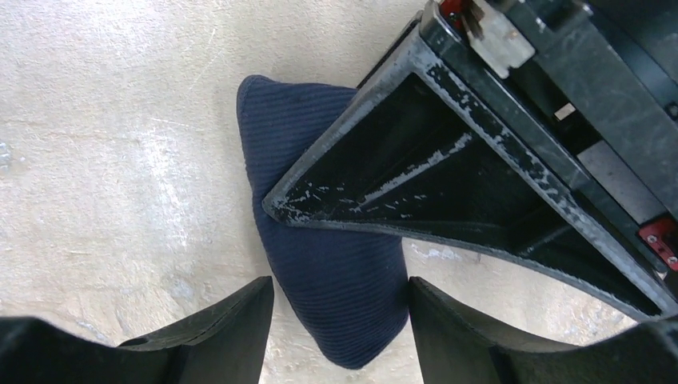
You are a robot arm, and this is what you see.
Operator: What depth would a depth sensor at the camera report for pixel (486, 82)?
a) 49 millimetres
b) 68 millimetres
c) 96 millimetres
d) 135 millimetres
Robot: b
Operator: What depth would a depth sensor at the camera report for pixel (45, 366)?
a) 51 millimetres
b) 36 millimetres
Robot: b
Operator: What depth would a depth sensor at the camera report for pixel (3, 114)?
a) 67 millimetres
b) 131 millimetres
c) 34 millimetres
Robot: b
Operator: What depth would a depth sensor at the camera report for pixel (445, 117)?
a) 173 millimetres
b) 87 millimetres
c) 344 millimetres
d) 686 millimetres
Robot: b
